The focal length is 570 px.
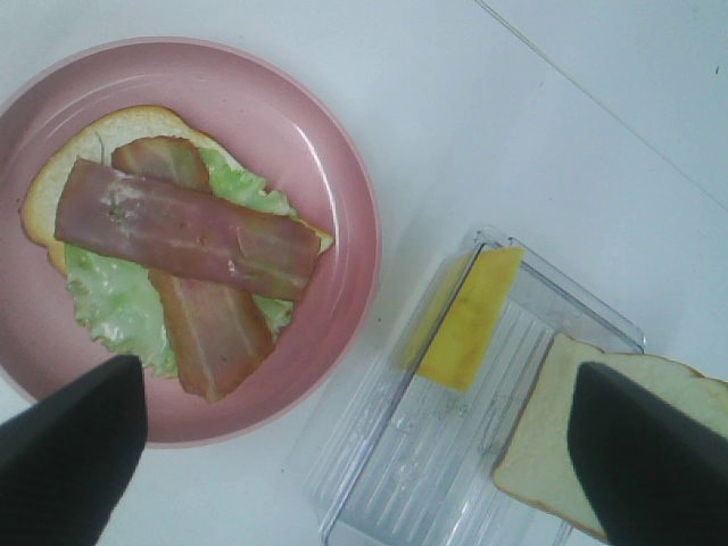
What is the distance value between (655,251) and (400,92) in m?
0.224

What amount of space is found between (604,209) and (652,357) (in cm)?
12.3

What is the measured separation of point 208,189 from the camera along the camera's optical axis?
291 millimetres

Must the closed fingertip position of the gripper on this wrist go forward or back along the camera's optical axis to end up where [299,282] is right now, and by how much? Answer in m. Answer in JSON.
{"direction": "forward", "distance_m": 0.179}

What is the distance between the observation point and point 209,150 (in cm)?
29.6

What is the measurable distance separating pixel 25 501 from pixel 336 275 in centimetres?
25.6

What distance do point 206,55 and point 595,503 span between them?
0.272m

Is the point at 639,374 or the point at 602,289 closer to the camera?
the point at 639,374

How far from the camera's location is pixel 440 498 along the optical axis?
0.354m

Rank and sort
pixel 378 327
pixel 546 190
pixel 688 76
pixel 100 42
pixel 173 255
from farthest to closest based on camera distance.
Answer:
pixel 688 76, pixel 546 190, pixel 378 327, pixel 100 42, pixel 173 255

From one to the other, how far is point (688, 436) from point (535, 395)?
29.1cm

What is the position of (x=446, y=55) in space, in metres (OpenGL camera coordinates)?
(0.053, 0.128, -0.371)

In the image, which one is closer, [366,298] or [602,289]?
[366,298]

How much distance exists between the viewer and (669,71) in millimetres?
433

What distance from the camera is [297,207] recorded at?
331 mm

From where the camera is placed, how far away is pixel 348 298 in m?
0.324

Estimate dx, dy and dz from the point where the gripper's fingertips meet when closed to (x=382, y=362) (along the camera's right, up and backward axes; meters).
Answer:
(0.011, -0.036, -0.227)

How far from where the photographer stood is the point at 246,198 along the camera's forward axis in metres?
0.300

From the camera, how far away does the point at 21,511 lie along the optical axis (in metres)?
0.077

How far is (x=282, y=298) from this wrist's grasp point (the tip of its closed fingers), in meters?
0.180

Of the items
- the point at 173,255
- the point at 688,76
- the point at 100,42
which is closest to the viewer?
the point at 173,255

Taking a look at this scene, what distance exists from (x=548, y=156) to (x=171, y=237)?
25.7 cm

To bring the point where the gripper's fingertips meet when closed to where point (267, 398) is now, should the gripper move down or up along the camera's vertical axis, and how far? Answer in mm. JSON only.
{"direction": "down", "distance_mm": 47}

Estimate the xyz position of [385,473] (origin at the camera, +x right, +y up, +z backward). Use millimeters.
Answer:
(13, -133, -343)

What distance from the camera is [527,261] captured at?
0.385 m

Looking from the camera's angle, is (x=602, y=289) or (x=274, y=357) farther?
(x=602, y=289)

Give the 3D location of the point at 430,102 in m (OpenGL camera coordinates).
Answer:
(0.043, 0.096, -0.366)
